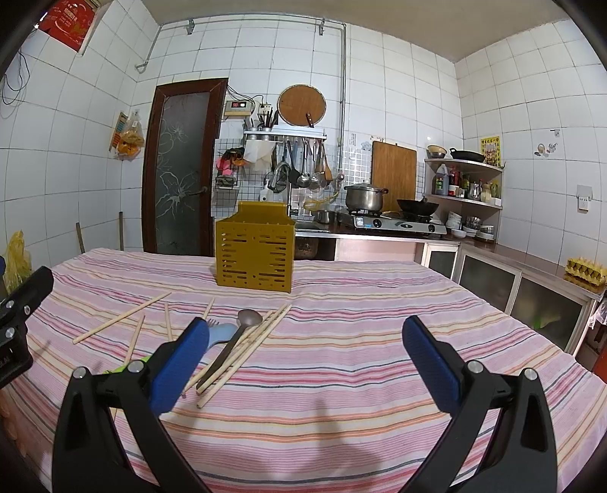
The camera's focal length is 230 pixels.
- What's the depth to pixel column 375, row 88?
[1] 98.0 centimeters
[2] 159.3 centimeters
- [2]
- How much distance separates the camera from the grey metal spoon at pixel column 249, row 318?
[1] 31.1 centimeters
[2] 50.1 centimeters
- [1]
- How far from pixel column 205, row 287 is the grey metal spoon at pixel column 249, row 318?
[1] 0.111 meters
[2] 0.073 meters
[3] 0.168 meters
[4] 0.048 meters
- [3]
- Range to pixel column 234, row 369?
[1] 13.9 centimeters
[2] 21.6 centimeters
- [2]
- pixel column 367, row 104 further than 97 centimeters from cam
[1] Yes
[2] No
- [1]
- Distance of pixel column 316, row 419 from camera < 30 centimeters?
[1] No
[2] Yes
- [2]
